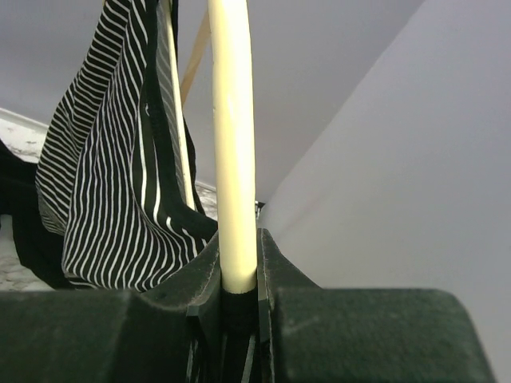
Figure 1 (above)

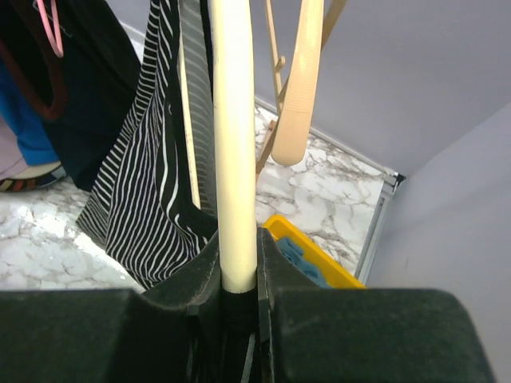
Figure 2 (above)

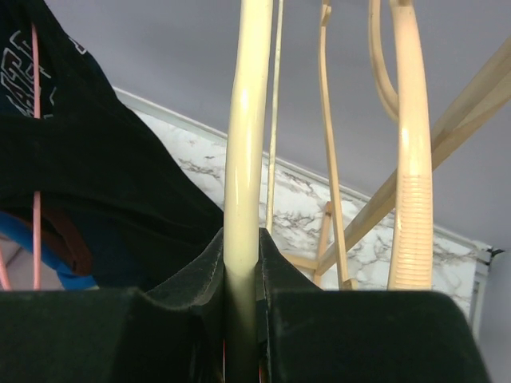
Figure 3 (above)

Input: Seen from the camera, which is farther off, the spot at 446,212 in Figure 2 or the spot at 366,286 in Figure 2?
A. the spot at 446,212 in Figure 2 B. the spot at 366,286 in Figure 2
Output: B
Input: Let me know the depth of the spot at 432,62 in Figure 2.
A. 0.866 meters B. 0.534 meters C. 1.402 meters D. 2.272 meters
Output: B
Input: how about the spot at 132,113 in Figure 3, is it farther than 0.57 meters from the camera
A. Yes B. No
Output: B
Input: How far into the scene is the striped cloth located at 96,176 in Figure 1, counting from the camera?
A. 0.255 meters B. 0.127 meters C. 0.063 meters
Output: A
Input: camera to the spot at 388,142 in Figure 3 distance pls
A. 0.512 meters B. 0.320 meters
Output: A
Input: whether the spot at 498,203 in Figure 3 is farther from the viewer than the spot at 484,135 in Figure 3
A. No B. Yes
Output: B
